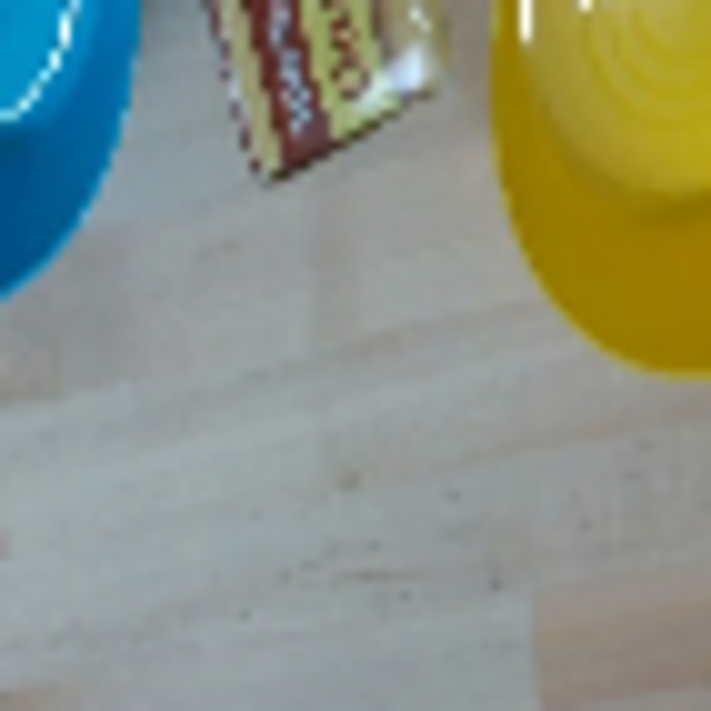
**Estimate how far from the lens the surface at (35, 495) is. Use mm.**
332

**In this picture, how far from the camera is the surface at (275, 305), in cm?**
32.2

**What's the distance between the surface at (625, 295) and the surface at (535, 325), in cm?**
3.1

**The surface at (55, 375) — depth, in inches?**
12.7

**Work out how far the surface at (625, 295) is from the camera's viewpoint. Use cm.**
30.4

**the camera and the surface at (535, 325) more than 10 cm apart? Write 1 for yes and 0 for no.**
1

